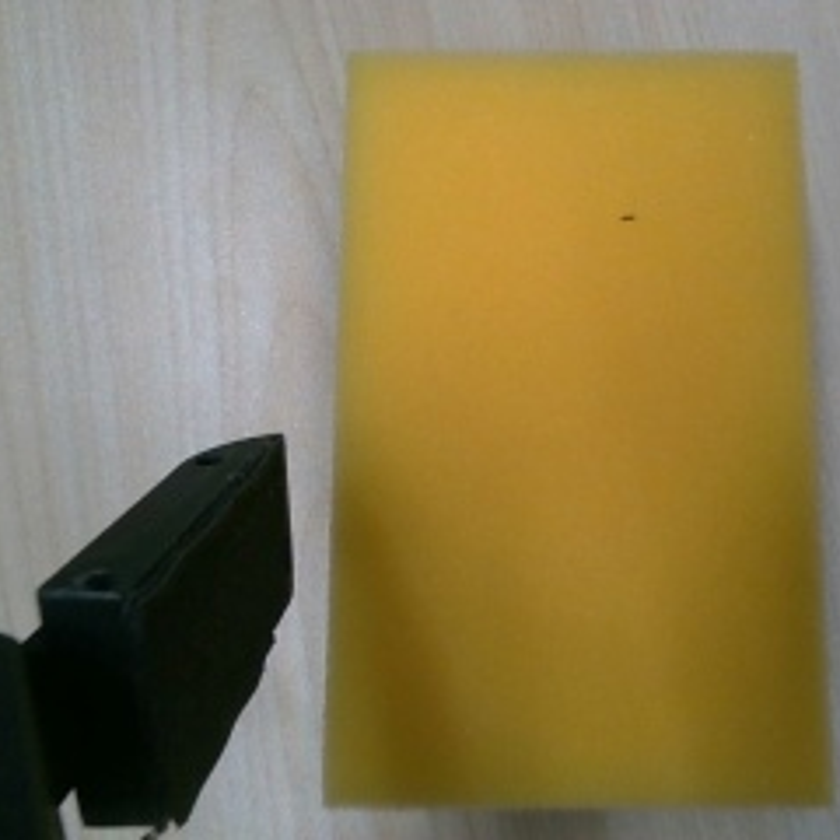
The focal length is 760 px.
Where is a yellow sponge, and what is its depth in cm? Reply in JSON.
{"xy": [575, 652], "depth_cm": 10.6}
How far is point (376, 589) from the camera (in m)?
0.11
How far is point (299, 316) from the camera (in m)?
0.15
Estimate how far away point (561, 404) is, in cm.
11.0
